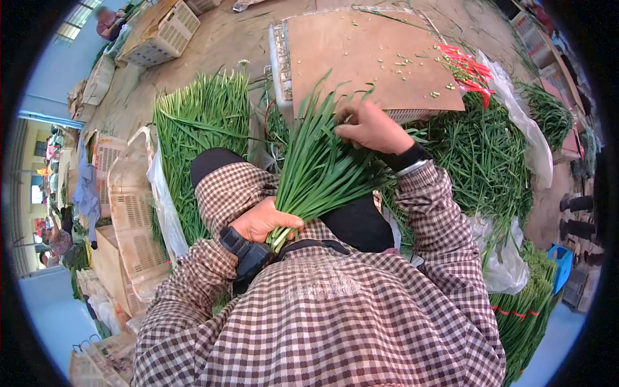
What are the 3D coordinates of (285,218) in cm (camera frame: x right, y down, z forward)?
(-3.9, 3.3, 33.0)

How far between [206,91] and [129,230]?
2.695 feet

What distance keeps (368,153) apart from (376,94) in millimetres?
190

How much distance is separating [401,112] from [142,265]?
134.6 centimetres

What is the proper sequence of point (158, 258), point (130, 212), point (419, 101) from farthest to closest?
point (158, 258), point (130, 212), point (419, 101)

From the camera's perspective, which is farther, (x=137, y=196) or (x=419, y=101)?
(x=137, y=196)

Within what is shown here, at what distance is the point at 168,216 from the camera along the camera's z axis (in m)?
0.470

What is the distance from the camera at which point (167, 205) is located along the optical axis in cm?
48.0

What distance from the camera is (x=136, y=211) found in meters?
0.771

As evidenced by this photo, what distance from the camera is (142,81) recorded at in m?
0.975

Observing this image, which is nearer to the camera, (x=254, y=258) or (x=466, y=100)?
(x=254, y=258)

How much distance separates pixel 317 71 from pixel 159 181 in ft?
1.829

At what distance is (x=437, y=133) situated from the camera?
543 millimetres

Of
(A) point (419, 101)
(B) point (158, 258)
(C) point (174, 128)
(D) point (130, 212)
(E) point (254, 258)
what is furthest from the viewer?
(B) point (158, 258)

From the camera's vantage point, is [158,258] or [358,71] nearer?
[358,71]

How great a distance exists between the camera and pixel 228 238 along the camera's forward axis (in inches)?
12.19

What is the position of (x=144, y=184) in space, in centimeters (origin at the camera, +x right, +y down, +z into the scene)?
(-92.8, -7.8, 83.8)

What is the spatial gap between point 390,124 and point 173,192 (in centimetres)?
63.2

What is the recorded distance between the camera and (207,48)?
3.030ft

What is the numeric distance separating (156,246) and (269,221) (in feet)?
3.116

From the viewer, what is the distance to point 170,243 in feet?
1.542

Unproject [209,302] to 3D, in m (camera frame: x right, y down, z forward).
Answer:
(-0.174, 0.183, 0.283)

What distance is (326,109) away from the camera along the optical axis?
0.362 m
